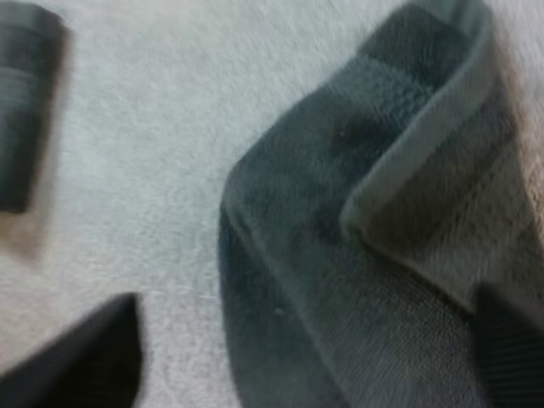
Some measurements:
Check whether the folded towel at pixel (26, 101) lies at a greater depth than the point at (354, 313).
Yes.
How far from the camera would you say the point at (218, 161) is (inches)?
Approximately 13 inches.
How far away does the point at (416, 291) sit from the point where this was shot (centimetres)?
Approximately 25 centimetres.
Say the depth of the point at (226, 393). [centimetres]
Approximately 31 centimetres.
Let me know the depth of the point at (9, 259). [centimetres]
Approximately 39 centimetres.
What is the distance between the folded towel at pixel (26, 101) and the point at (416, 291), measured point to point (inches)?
Approximately 12 inches.
